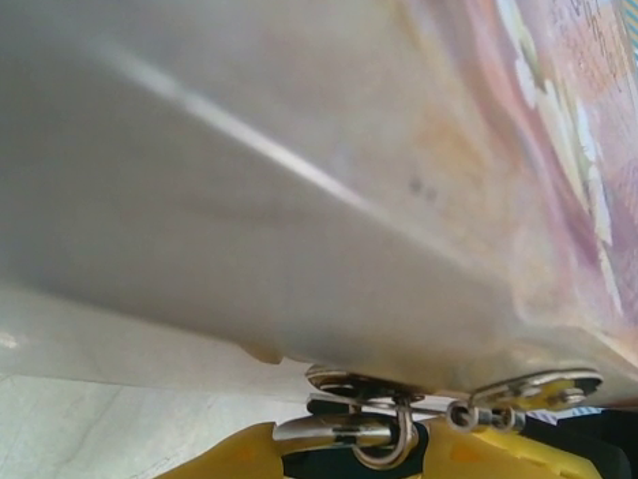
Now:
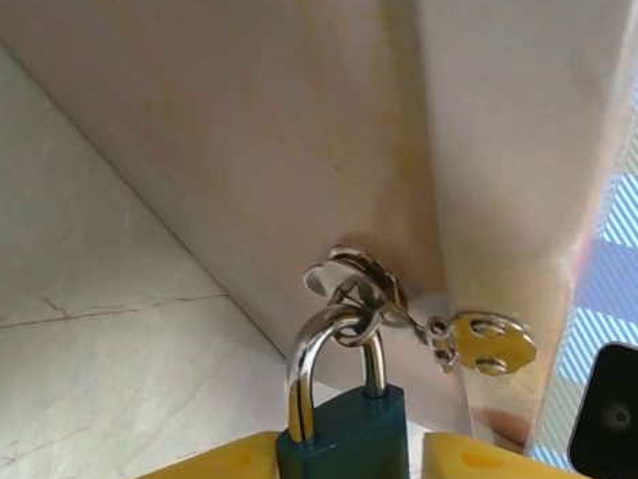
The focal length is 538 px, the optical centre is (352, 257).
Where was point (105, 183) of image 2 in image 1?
out of view
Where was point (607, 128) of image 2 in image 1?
moved
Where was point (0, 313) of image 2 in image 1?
out of view
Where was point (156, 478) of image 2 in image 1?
on the gripper
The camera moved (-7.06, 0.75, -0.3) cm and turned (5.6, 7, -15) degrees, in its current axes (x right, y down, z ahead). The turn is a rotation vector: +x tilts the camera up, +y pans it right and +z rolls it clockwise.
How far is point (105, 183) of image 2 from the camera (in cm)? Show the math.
Same point in image 1: out of view, so can't triangulate
Depth: about 10.3 cm
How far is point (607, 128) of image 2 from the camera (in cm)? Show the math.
Same point in image 1: it moved, so can't triangulate
Depth: about 4.4 cm
